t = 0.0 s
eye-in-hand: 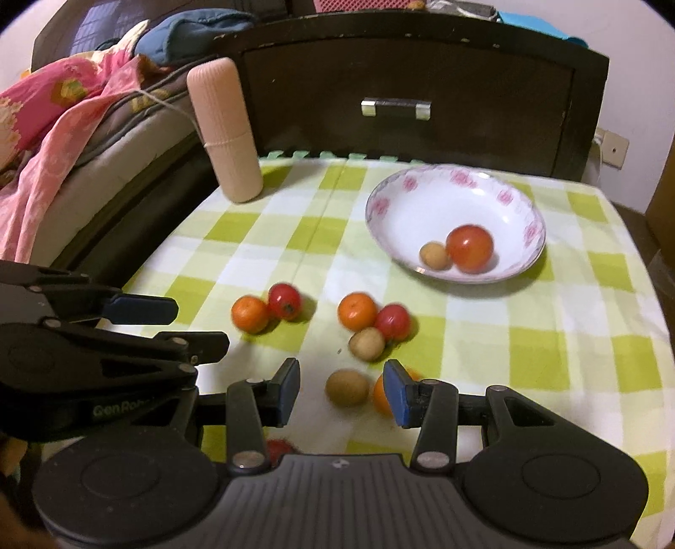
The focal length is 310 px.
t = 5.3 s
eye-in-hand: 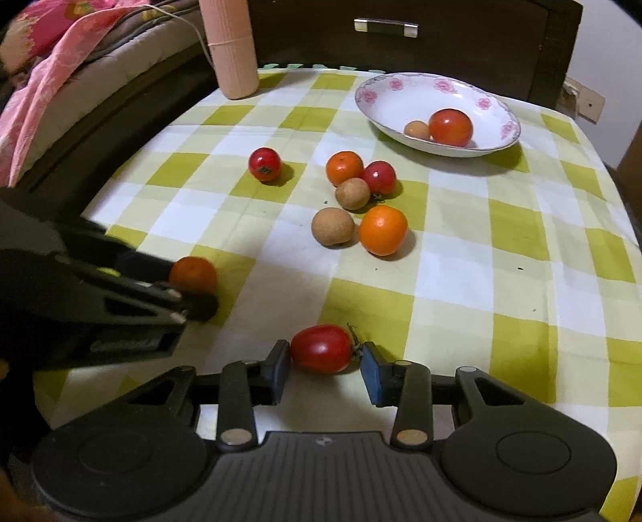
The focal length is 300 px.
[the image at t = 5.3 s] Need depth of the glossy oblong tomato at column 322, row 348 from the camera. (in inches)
Looking through the camera, the glossy oblong tomato at column 322, row 348 is about 5.2 in away.
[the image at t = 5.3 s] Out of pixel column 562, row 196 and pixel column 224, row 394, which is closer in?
Comparing pixel column 562, row 196 and pixel column 224, row 394, the smaller distance from the camera belongs to pixel column 224, row 394.
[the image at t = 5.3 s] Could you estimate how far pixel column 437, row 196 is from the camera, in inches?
The distance between the lens and pixel column 437, row 196 is 9.1 in.
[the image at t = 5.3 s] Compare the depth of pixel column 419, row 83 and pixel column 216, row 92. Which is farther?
From the camera's viewpoint, the farther of pixel column 419, row 83 and pixel column 216, row 92 is pixel column 216, row 92.
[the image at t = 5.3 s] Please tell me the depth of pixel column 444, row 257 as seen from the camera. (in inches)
Pixel column 444, row 257 is at a depth of 7.9 in.
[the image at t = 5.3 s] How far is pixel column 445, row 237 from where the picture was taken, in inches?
The estimated depth of pixel column 445, row 237 from the camera is 8.2 in.
